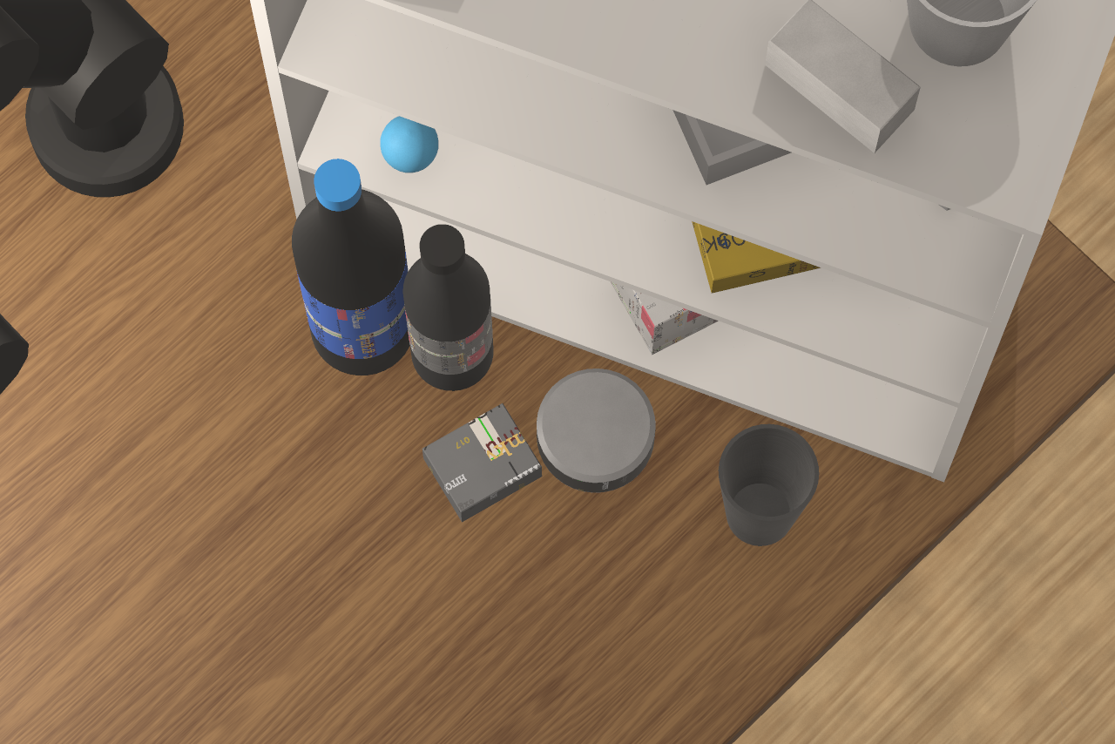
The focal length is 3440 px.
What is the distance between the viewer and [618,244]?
2.33 m

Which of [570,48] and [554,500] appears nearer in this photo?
[570,48]

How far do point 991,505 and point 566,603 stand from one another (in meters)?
1.07

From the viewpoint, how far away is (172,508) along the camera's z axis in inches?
97.04

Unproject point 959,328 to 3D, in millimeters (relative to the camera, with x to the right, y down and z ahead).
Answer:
(271, -29, 2314)

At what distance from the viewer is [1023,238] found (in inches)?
78.10

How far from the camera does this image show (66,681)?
7.962 feet

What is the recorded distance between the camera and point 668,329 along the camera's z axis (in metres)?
2.45

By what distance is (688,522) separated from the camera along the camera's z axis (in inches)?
96.91

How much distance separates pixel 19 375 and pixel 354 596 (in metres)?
0.30

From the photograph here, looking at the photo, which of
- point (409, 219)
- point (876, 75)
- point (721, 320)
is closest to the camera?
point (876, 75)

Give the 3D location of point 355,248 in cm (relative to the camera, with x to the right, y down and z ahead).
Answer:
(-13.4, -8.2, 228.6)

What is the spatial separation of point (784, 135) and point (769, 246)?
0.583ft

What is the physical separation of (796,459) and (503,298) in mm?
259

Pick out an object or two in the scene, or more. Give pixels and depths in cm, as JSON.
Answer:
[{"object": "bottle", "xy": [448, 312], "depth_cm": 234.2}, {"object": "can", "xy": [595, 430], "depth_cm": 244.6}]

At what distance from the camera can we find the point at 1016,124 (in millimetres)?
1990

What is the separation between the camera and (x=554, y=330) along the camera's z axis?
2.50 meters

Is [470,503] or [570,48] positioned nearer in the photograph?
[570,48]
